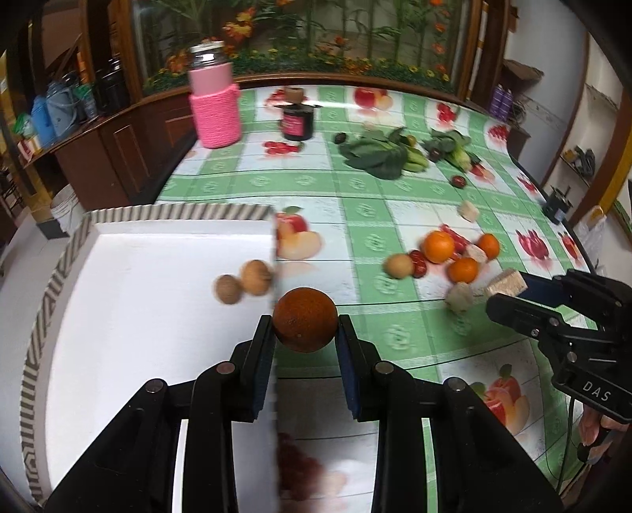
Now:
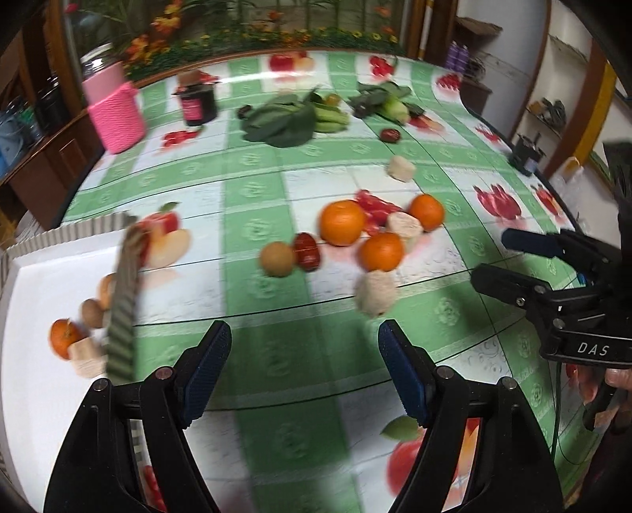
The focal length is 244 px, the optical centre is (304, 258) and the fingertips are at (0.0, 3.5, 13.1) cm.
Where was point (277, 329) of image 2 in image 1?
[398, 316]
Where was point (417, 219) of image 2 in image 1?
[483, 251]
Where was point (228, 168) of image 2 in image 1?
[340, 187]
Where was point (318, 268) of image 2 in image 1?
[422, 277]
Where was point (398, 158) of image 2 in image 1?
[468, 203]
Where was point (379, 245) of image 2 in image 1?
[465, 264]
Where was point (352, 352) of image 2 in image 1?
[446, 337]
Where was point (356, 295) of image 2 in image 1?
[447, 298]
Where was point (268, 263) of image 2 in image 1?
[393, 268]
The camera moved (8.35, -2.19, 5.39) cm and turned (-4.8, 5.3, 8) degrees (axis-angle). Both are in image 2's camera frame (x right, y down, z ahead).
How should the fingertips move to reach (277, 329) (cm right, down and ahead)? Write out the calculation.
Same point in image 1: (398, 316)
Lens distortion: too large to triangulate
Depth by eye ≈ 14.7 cm
Right of the camera = (x − centre x) × depth ÷ focal length = (277 − 304) × 14.7 ÷ 244 = -1.6 cm
Down from the camera = (y − centre y) × depth ÷ focal length = (329 − 258) × 14.7 ÷ 244 = 4.3 cm
Offset = (right, down, depth) − fingertips = (-1.6, 4.3, 14.7) − (0.0, 3.5, 13.1) = (-1.6, 0.8, 1.6) cm
Would the fingertips close on that exact spot? maybe
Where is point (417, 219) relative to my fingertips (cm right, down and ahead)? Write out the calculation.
Same point in image 1: (483, 251)
Lens distortion: too large to triangulate
Depth by eye ≈ 17.5 cm
Right of the camera ≈ 8.9 cm
Down from the camera ≈ -3.0 cm
Offset = (right, down, depth) − fingertips = (8.9, -3.0, 17.5) − (0.0, 3.5, 13.1) = (8.9, -6.5, 4.4) cm
Would the fingertips close on that exact spot? no
